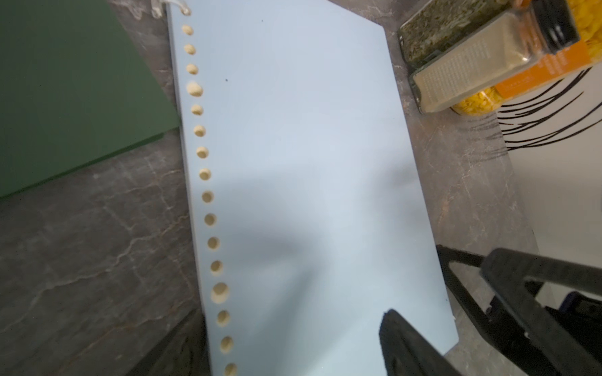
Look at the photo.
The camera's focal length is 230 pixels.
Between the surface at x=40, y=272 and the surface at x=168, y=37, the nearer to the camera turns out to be the surface at x=40, y=272.
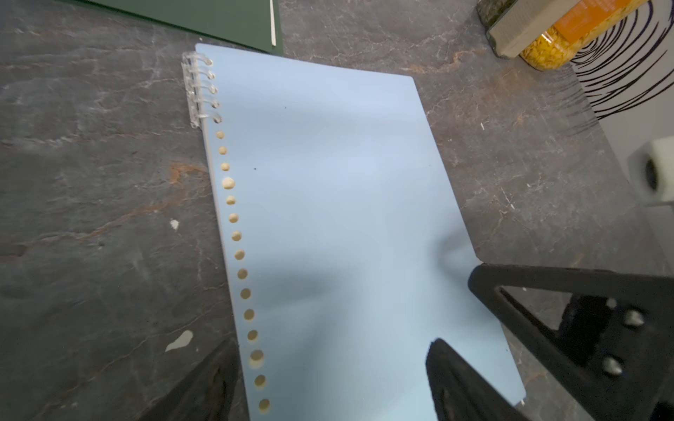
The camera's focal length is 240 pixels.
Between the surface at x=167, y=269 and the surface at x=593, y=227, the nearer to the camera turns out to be the surface at x=167, y=269.
